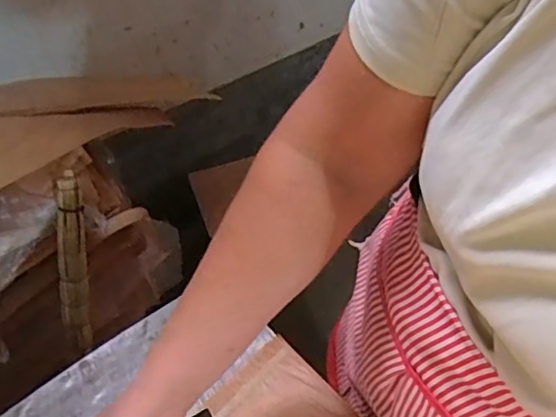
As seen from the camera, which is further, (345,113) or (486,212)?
(345,113)

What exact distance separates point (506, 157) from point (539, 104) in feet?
0.078

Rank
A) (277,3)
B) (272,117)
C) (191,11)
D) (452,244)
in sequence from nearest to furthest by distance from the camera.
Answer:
1. (452,244)
2. (191,11)
3. (277,3)
4. (272,117)

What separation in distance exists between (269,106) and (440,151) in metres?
1.266

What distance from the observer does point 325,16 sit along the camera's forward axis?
145.5 cm

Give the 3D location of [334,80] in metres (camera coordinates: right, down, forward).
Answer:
(0.033, -0.076, 0.333)

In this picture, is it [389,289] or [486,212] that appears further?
[389,289]

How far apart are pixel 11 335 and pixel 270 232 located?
65.1cm

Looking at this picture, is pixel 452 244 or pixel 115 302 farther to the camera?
pixel 115 302

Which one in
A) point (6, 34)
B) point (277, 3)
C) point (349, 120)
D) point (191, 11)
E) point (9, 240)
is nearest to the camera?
point (349, 120)

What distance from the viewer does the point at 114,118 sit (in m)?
1.001

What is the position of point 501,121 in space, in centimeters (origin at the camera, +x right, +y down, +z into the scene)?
(9.1, -3.6, 23.3)

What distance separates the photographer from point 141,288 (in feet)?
3.338

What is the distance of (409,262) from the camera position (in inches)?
17.66

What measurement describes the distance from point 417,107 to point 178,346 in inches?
8.63

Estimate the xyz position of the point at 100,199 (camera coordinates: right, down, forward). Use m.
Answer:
(-0.284, -0.014, 0.872)

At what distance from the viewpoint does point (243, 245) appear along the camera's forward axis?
0.366 metres

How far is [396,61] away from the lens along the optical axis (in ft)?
0.925

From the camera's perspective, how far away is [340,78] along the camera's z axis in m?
0.327

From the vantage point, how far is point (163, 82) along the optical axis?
1.233 metres

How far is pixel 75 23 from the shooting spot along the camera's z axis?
1.006m

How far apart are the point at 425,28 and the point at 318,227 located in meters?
0.143

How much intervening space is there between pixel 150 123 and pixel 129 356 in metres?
0.623
